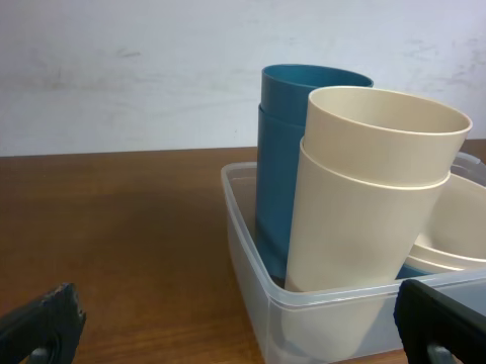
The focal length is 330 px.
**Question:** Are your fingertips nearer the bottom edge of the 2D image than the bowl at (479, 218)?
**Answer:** Yes.

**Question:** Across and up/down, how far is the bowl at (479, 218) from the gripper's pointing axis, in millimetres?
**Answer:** To line the gripper up with the bowl at (479, 218) in its own frame, it should move 248 millimetres to the right and 112 millimetres down.

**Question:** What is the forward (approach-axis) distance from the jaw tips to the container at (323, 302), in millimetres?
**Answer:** That'd be 83 millimetres.

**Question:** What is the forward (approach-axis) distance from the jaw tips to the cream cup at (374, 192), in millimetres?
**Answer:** That'd be 88 millimetres.

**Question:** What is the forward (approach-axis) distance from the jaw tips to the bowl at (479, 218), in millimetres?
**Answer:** That'd be 219 millimetres.

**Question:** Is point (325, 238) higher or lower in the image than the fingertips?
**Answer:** Point (325, 238) is higher in the image.

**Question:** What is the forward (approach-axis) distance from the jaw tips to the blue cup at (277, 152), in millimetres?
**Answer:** That'd be 188 millimetres.

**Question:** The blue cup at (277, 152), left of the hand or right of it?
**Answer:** Looks like right.

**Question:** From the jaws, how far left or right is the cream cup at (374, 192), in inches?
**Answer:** It's 2.9 inches to the right.

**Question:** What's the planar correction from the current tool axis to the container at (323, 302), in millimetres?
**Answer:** It's 52 millimetres to the right and 88 millimetres down.

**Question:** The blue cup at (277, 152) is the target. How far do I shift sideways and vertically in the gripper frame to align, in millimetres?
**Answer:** The in-plane displacement from the gripper axis to the blue cup at (277, 152) amounts to 30 millimetres to the right and 26 millimetres down.

